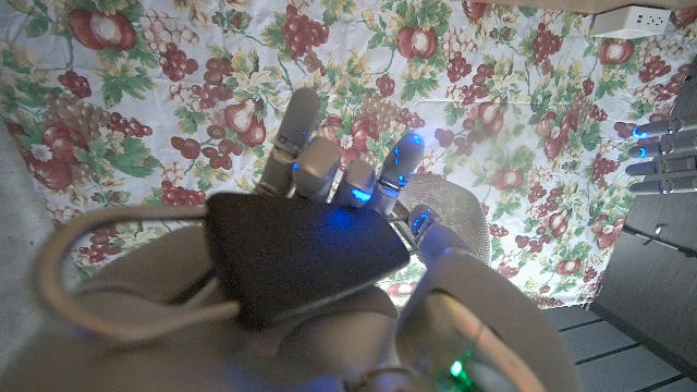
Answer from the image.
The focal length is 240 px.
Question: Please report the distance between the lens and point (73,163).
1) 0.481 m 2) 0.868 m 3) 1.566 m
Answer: 1)

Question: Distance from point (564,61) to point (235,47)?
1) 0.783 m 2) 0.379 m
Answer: 1)

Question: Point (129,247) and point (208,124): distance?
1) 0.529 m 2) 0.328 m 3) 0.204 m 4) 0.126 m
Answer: 2)

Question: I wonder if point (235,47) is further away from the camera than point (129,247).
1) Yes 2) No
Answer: 2)

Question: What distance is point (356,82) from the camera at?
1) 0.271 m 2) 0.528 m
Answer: 2)

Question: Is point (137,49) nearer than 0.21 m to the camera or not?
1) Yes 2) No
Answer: 2)

